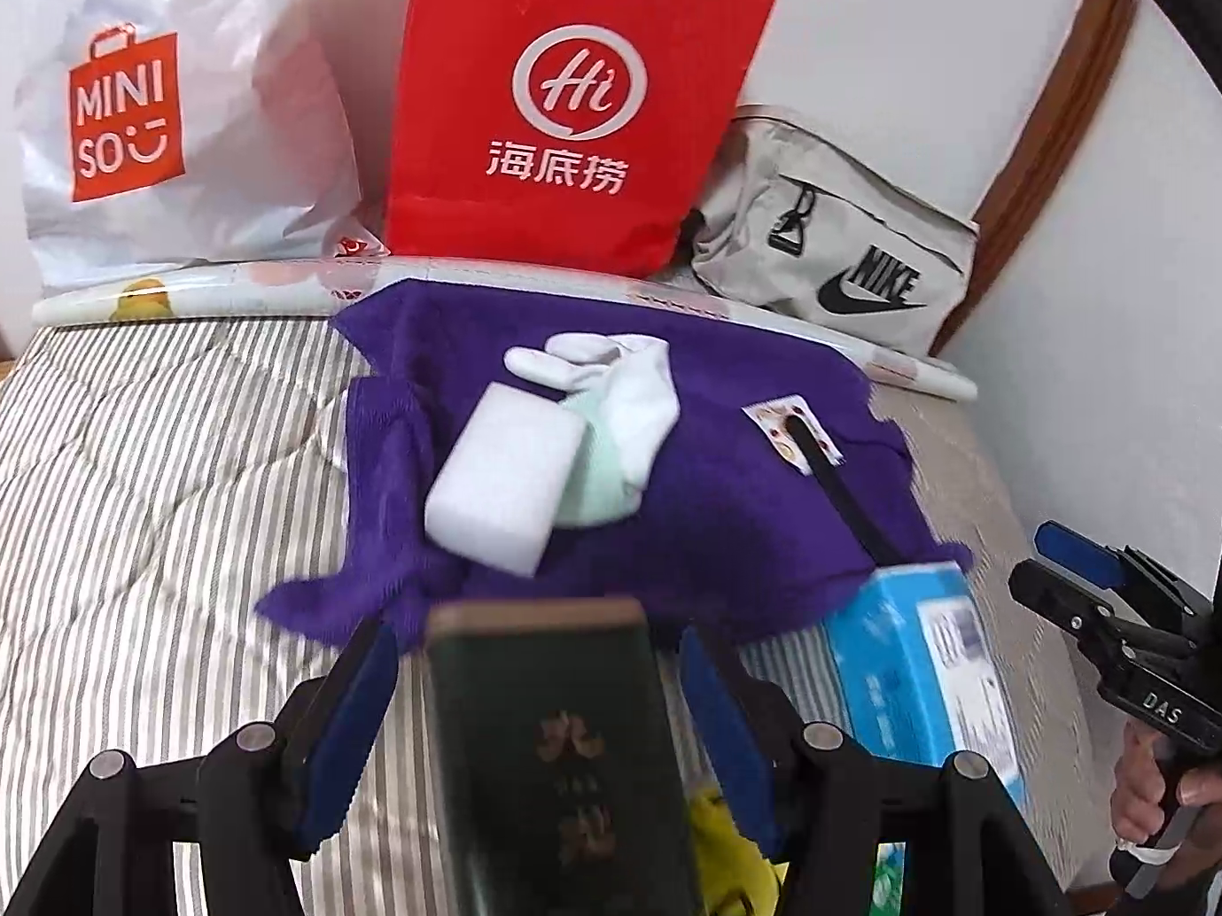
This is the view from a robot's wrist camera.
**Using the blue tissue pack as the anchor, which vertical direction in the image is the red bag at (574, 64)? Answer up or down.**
up

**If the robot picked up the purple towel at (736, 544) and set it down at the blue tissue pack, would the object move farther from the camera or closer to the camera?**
closer

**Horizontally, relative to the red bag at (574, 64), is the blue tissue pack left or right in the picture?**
right

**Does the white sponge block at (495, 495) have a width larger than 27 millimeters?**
yes

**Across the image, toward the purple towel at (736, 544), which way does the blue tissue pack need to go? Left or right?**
left

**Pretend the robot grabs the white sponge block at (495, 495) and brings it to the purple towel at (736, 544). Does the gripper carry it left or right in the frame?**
right

